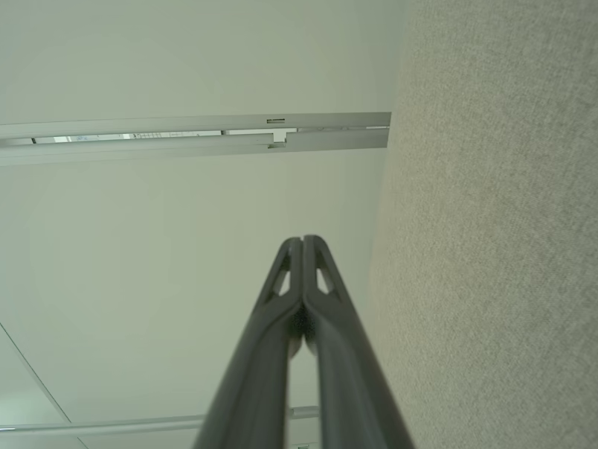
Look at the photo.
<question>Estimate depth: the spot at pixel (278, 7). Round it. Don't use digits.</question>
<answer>Fifty-seven centimetres.</answer>
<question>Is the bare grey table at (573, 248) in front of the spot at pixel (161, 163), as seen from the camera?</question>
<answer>Yes.</answer>
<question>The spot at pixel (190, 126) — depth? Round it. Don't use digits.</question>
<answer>Sixty-six centimetres.</answer>
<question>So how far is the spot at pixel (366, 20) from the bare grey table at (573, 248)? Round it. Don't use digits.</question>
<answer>Fifty-five centimetres.</answer>
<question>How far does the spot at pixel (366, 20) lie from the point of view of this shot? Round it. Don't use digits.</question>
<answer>Fifty-nine centimetres.</answer>
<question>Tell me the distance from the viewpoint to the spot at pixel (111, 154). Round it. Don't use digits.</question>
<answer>Sixty-six centimetres.</answer>
